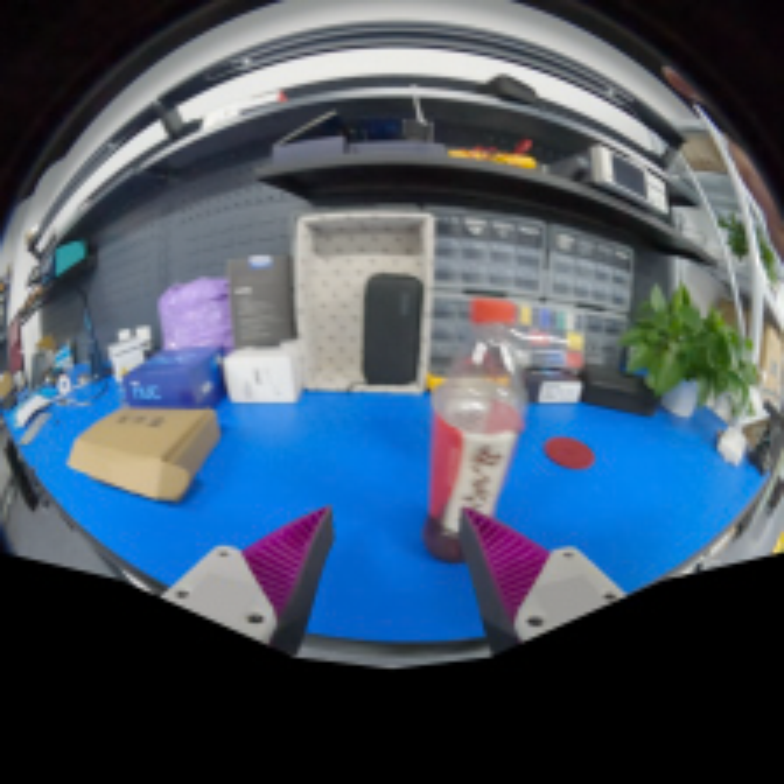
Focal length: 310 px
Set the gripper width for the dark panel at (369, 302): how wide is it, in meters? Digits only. 0.098
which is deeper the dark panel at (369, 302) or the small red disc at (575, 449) dark panel
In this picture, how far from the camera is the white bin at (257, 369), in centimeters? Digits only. 53.8
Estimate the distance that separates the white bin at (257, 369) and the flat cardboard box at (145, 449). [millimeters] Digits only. 287
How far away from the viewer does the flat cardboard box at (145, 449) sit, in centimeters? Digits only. 28.0
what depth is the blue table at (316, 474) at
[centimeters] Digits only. 37.6
